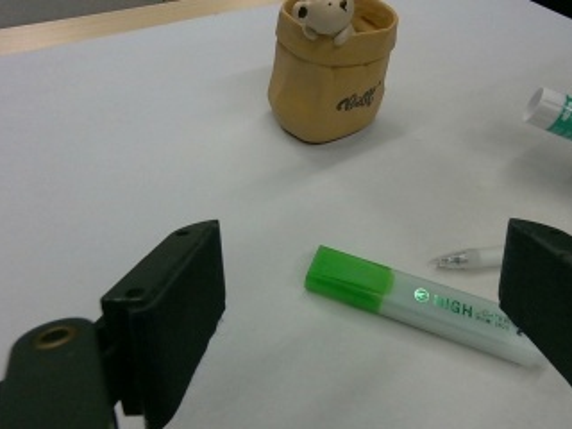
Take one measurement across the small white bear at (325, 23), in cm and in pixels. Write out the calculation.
Actual size ≈ 2.6 cm
Edge pixels: (301, 23), (349, 23)
Apparent size = 349 − 301 = 48 px
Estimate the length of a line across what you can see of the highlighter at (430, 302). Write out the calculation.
Actual size ≈ 2.3 cm
Edge pixels: (422, 328), (437, 284)
Apparent size = √((437 − 422)² + (328 − 284)²) = 46 px
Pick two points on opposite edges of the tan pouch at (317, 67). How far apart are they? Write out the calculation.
Actual size ≈ 7.4 cm
Edge pixels: (273, 62), (383, 76)
Apparent size = √((383 − 273)² + (76 − 62)²) = 111 px
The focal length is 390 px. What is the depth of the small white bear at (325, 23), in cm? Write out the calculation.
Depth = focal length × actual size ÷ apparent size = 390 × 2.6 ÷ 48 = 21.1 cm
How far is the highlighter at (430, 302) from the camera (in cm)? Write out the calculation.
Depth = focal length × actual size ÷ apparent size = 390 × 2.3 ÷ 46 = 19.5 cm
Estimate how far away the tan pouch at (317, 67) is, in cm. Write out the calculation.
Depth = focal length × actual size ÷ apparent size = 390 × 7.4 ÷ 111 = 26.0 cm
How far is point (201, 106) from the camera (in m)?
0.29
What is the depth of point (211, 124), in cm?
27.9
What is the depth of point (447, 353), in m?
0.19
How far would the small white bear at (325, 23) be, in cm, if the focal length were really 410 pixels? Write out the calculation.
Depth = focal length × actual size ÷ apparent size = 410 × 2.6 ÷ 48 = 22.2 cm
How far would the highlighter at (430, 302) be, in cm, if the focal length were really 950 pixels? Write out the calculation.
Depth = focal length × actual size ÷ apparent size = 950 × 2.3 ÷ 46 = 47.5 cm
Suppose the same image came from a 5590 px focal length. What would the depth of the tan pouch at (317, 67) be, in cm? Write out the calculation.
Depth = focal length × actual size ÷ apparent size = 5590 × 7.4 ÷ 111 = 372.7 cm
